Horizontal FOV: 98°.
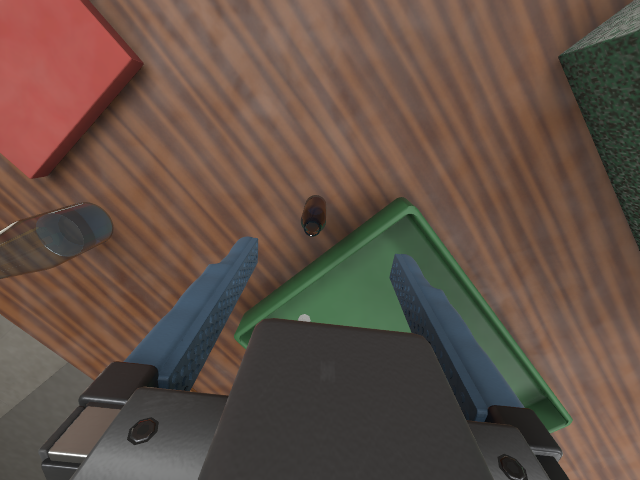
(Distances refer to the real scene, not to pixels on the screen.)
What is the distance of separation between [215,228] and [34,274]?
10.87 inches

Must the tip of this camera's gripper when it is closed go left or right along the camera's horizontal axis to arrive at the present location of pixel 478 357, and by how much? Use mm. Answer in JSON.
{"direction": "right", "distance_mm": 48}

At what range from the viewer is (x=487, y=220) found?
1.137 ft

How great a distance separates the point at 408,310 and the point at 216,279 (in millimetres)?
88

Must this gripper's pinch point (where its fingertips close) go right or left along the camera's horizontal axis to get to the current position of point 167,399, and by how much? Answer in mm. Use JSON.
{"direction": "left", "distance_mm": 34}

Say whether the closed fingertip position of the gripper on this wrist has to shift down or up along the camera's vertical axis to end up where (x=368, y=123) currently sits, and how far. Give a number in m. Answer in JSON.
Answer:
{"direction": "up", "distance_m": 0.140}

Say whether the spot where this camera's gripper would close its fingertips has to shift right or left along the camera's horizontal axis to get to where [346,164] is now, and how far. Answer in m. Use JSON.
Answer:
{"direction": "right", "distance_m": 0.028}

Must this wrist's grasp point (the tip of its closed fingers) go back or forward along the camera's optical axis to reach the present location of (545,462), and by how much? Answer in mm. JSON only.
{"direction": "back", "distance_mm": 105}

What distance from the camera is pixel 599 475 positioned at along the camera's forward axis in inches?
20.60

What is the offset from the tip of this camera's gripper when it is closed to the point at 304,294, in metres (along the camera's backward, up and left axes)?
(-0.218, -0.065, 0.025)

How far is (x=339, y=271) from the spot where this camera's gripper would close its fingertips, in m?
0.21

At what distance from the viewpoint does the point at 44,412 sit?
1581 millimetres

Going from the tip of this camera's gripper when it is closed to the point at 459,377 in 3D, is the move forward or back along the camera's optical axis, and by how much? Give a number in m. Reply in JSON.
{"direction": "back", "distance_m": 0.085}

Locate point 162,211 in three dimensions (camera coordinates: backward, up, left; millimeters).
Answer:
(-352, 36, 200)

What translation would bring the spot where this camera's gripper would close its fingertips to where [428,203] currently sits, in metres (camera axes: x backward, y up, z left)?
(-0.172, 0.056, -0.130)

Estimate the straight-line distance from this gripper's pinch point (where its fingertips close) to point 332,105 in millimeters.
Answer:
208

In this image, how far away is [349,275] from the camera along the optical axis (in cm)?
37.4

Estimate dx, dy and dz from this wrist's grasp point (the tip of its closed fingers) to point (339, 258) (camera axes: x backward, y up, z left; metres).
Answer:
(-0.148, -0.010, -0.019)

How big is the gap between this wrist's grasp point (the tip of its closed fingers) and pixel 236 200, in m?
0.21

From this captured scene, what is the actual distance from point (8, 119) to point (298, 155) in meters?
0.31
